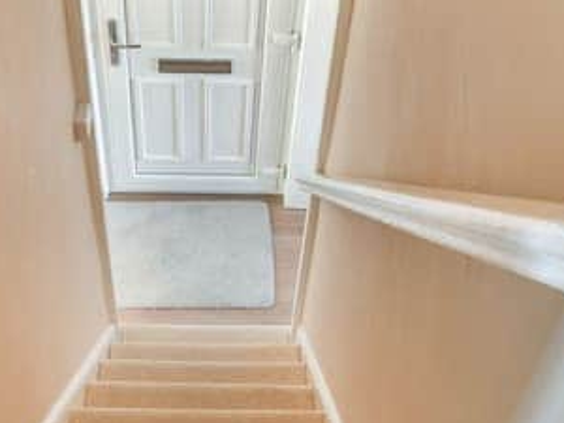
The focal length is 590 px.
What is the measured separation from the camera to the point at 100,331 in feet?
9.22

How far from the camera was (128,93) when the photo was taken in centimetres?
401

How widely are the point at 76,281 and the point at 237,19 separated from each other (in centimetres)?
219

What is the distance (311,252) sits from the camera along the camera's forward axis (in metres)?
2.88

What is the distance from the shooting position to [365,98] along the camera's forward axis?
1993 millimetres

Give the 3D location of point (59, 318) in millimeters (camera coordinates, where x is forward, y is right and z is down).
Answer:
(2035, -810, 389)

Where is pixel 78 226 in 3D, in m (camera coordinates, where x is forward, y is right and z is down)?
(2.37, -0.85, 0.06)

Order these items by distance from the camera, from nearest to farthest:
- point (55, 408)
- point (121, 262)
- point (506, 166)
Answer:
point (506, 166)
point (55, 408)
point (121, 262)

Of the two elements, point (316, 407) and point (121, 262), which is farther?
point (121, 262)

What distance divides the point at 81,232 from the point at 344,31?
133 centimetres

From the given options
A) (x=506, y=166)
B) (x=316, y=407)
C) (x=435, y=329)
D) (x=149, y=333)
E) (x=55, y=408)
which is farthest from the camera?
(x=149, y=333)

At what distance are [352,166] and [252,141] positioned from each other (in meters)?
2.29

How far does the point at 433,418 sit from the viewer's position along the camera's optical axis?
112cm

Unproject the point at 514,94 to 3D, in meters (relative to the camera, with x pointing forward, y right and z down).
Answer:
(0.92, 0.32, -0.16)

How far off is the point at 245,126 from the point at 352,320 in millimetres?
2558

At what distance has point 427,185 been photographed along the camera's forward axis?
1306mm

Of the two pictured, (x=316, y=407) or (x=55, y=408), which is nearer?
(x=55, y=408)

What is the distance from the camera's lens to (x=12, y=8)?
5.24 ft

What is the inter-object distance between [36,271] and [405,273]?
111 centimetres

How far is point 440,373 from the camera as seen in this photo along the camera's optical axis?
1.10 meters

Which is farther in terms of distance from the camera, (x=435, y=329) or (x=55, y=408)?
(x=55, y=408)

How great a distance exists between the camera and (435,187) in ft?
4.12

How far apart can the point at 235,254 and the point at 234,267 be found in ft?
0.48
